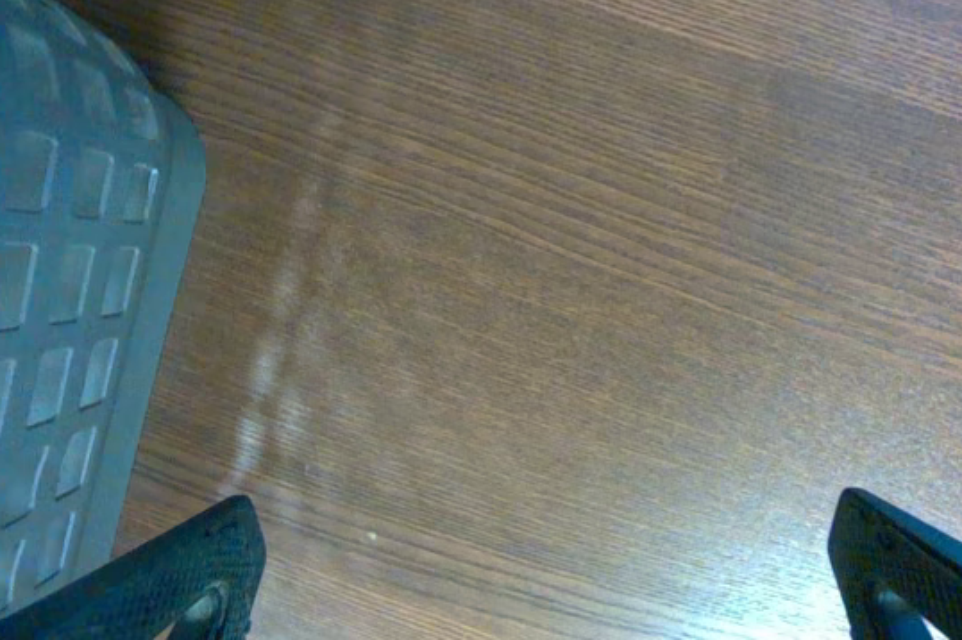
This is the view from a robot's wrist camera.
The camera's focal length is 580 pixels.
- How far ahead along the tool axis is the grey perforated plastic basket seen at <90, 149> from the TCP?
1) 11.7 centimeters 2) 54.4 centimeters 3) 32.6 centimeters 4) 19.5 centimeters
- 1) 11.7 centimeters
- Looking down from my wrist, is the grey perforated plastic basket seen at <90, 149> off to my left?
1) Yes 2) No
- 1) Yes
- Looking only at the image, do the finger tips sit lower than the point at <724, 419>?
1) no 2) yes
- 2) yes
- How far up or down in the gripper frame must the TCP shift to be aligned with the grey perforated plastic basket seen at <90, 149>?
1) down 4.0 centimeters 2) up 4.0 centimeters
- 2) up 4.0 centimeters
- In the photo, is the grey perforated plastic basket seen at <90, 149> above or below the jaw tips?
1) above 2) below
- 1) above
